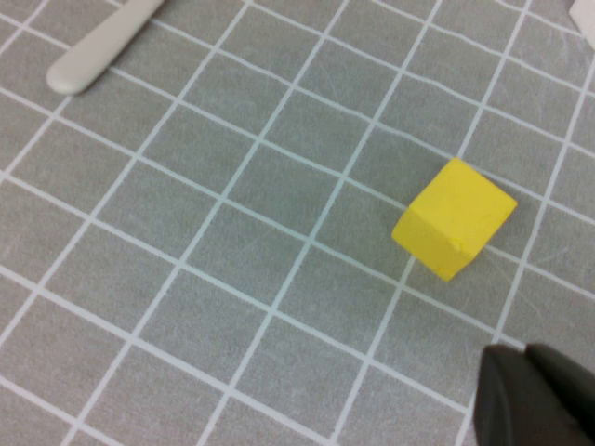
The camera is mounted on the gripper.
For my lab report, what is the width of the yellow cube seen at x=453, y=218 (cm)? 4.8 centimetres
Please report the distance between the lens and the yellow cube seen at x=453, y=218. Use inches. 9.5 inches
